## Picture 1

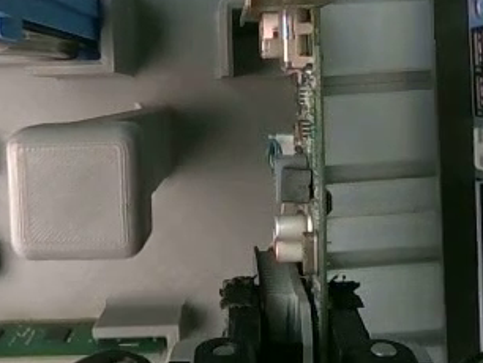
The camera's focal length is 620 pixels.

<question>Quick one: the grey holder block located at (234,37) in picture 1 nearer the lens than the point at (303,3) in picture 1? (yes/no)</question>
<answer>No.</answer>
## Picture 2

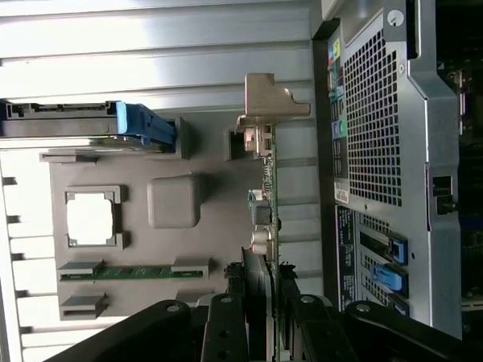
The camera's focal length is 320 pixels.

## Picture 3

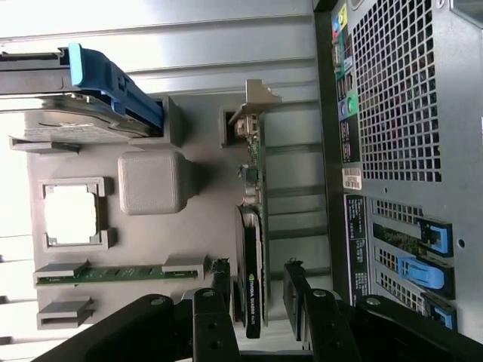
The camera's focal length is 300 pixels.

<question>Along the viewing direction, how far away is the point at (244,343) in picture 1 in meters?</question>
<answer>Approximately 0.116 m.</answer>
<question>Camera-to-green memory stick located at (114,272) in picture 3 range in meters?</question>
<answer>Approximately 0.260 m.</answer>
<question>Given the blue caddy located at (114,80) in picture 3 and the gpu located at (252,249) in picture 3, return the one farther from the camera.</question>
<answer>The gpu.</answer>
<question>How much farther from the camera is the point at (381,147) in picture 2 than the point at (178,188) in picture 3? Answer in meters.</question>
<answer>0.075 m.</answer>
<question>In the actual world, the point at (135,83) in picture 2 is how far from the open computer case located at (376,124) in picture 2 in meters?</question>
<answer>Approximately 0.234 m.</answer>
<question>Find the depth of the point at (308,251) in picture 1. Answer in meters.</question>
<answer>Approximately 0.150 m.</answer>
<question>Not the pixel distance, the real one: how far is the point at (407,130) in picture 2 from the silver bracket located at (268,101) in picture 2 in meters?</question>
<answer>Approximately 0.098 m.</answer>
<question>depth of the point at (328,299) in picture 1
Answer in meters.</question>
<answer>Approximately 0.145 m.</answer>
